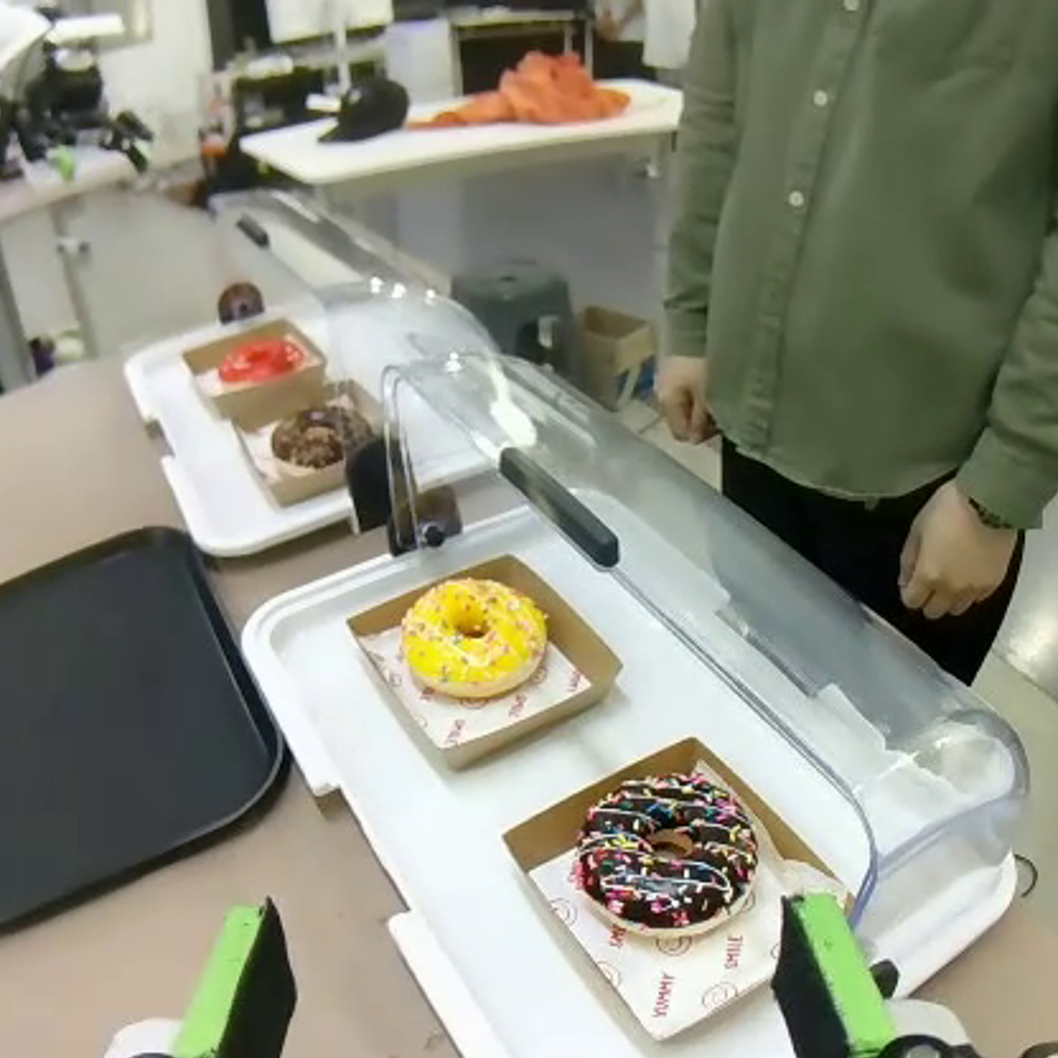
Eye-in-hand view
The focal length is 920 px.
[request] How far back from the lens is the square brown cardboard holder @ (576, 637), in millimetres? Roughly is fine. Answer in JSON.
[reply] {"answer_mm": 595}
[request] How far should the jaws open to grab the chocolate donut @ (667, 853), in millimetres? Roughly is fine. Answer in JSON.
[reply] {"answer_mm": 93}
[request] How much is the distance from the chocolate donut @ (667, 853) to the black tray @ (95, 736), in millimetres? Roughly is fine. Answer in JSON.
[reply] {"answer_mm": 396}
